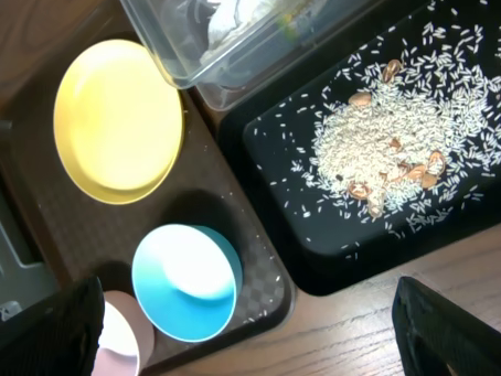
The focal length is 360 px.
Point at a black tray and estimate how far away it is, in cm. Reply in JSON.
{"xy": [327, 267], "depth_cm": 34.7}
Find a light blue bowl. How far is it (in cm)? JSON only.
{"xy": [187, 269], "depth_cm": 40.4}
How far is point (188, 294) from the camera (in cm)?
40.6
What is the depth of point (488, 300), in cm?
29.7
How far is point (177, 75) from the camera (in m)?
0.29
